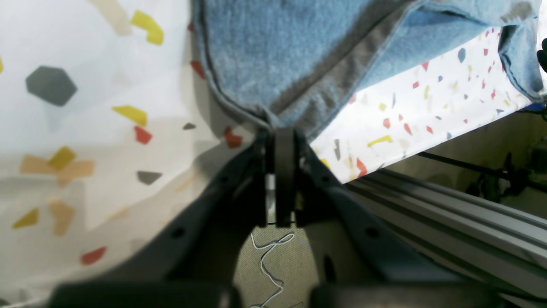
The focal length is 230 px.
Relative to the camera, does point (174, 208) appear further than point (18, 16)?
Yes

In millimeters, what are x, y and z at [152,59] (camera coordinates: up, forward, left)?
(42, 99, 54)

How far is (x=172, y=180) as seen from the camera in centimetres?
11.4

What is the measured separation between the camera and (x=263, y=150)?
0.10 m

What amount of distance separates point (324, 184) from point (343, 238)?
0.02 metres

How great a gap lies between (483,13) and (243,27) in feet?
0.81

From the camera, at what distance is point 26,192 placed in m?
0.09

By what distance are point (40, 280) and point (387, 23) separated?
0.23 meters

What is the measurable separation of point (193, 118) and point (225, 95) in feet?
0.07

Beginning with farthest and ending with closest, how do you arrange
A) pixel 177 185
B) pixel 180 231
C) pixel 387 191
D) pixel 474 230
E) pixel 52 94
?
pixel 387 191
pixel 474 230
pixel 177 185
pixel 52 94
pixel 180 231

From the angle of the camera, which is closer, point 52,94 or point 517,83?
point 52,94

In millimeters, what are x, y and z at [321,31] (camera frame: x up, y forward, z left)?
(75, 139, -26)

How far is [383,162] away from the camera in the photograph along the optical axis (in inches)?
7.26

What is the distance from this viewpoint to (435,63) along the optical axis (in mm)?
209

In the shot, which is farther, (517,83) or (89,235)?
(517,83)

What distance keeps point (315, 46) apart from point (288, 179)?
0.09 meters

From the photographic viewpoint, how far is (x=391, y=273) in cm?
5.2

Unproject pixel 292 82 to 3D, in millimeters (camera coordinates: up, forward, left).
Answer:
(43, 136, -9)

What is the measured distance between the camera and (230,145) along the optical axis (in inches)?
5.03

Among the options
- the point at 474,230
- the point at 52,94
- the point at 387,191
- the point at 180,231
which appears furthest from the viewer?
the point at 387,191

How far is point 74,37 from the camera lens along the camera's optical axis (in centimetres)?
8.4

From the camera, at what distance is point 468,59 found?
0.777 feet

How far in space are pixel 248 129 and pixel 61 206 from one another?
8.7cm
